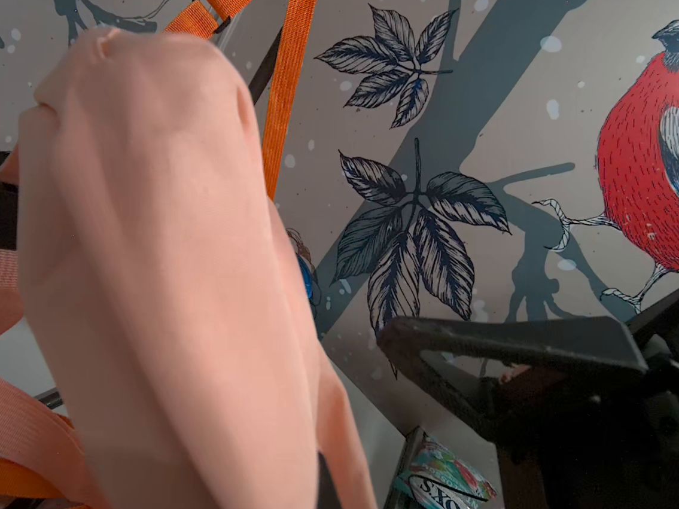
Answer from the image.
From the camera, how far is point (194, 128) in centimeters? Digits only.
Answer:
6.3
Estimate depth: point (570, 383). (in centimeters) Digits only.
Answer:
14.7
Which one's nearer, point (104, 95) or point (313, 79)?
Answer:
point (104, 95)
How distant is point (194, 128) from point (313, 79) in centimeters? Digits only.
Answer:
67.6
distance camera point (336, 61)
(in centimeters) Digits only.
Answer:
66.4
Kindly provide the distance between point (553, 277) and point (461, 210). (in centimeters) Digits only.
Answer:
15.1
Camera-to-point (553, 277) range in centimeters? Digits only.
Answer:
61.0
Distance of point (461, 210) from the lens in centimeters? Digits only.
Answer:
63.2
